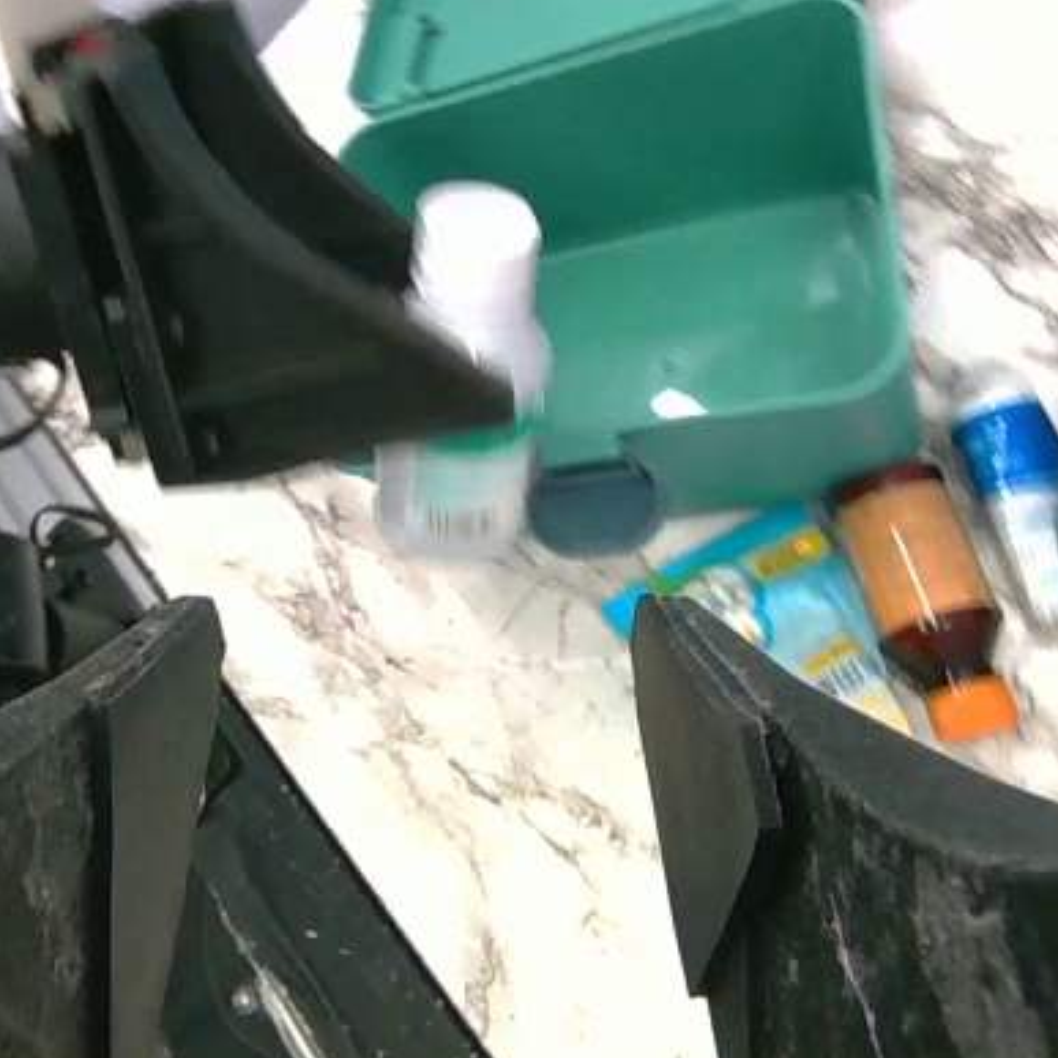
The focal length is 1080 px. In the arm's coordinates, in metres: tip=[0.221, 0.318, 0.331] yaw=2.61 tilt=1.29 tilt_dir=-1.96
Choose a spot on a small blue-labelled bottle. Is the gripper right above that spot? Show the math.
Small blue-labelled bottle: pixel (1012, 452)
Going straight down, the gripper lands at: (802, 800)
Offset right in the picture: about 0.094 m
Offset up in the picture: about 0.113 m
Picture right, in the arm's axes = (cos(yaw), sin(yaw)) = (cos(2.61), sin(2.61)) = (-0.862, 0.507)
Picture up, in the arm's axes = (-sin(yaw), cos(yaw)) = (-0.507, -0.862)
Move = offset right * picture right + offset up * picture up = 0.094 * (-0.862, 0.507) + 0.113 * (-0.507, -0.862) = (-0.138, -0.050) m
Target = tip + move = (0.221, 0.318) + (-0.138, -0.050) = (0.083, 0.268) m
Distance to move = sqrt((-0.138)^2 + (-0.050)^2) = 0.147 m
Lined up (within 0.02 m)? 0.147 >= 0.02, so no
